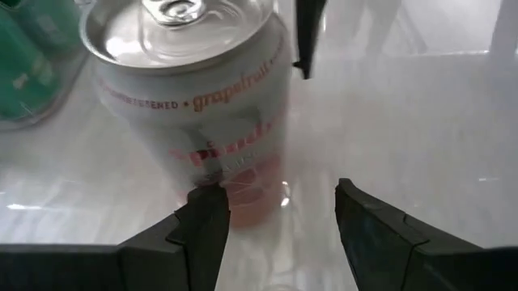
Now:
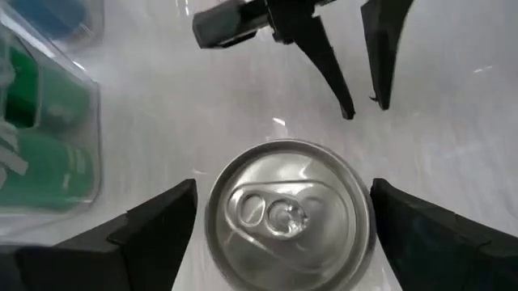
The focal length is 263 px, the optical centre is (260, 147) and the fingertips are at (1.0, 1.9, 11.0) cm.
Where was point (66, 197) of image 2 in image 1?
[17, 99]
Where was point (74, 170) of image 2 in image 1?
[36, 76]
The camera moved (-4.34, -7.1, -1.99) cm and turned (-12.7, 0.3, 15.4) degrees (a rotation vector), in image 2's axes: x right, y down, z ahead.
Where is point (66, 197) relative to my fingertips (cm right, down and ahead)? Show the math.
Same point in image 1: (17, 99)
Lens distortion: small
With the camera's turn undone = (17, 99) rotated by (12.7, -0.3, -15.4) degrees = (-7, 107)
Shift in y = 107 - 197 = -90 px
Pixels from centre = 107 - 147 = -40 px
Depth = (focal length * move down - pixels from centre * move ahead) / shift = (263 * (-7.1) - (-40) * (-1.99)) / (-90) = (-1867.3 - 79.6) / (-90) = -1946.9 / (-90) = 21.6 cm
Right of the camera: about -16.1 cm
Down from the camera: about 4.2 cm
From the fingertips = (right, down, depth) - fingertips = (-16.1, 4.2, 21.6) - (1.0, 1.9, 11.0) = (-17.1, 2.3, 10.6) cm
Would closing now pinch that exact spot? no
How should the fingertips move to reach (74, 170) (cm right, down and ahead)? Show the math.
Same point in image 1: (36, 76)
Lens distortion: small
With the camera's turn undone = (36, 76) rotated by (12.7, -0.3, -15.4) degrees = (0, 78)
Shift in y = 78 - 170 = -92 px
Pixels from centre = 78 - 147 = -69 px
Depth = (focal length * move down - pixels from centre * move ahead) / shift = (263 * (-7.1) - (-69) * (-1.99)) / (-92) = (-1867.3 - 137.31) / (-92) = -2004.61 / (-92) = 21.8 cm
Right of the camera: about -15.6 cm
Down from the camera: about 1.9 cm
From the fingertips = (right, down, depth) - fingertips = (-15.6, 1.9, 21.8) - (1.0, 1.9, 11.0) = (-16.6, 0.0, 10.8) cm
Would closing now pinch that exact spot? no
